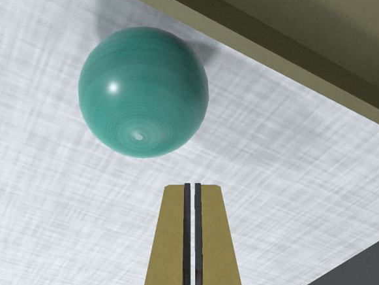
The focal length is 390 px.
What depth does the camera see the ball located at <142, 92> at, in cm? 15.0 cm.
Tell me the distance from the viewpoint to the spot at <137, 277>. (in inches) 14.0 in.
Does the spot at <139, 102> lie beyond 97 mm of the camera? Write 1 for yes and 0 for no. 1
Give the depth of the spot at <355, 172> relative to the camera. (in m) 0.260 m.
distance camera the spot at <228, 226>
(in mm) 88 mm.
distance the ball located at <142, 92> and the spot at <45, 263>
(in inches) 9.8 in.
